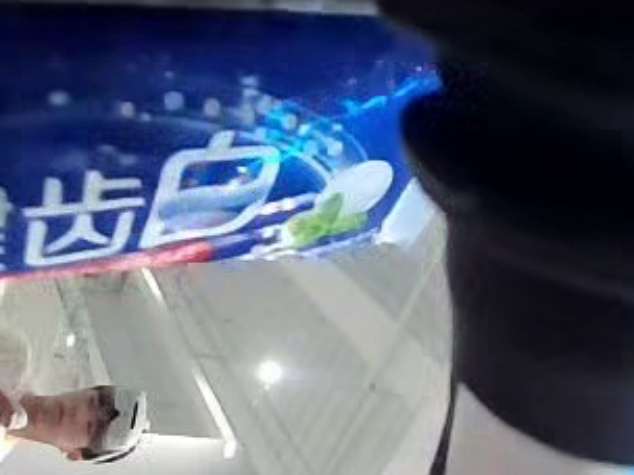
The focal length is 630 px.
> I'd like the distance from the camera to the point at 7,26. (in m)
0.081
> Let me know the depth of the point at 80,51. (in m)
0.071
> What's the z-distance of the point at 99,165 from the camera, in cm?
9.7
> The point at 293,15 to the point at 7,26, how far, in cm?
3.5
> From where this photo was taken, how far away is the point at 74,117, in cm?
8.1
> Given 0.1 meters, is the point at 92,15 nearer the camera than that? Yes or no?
Yes.
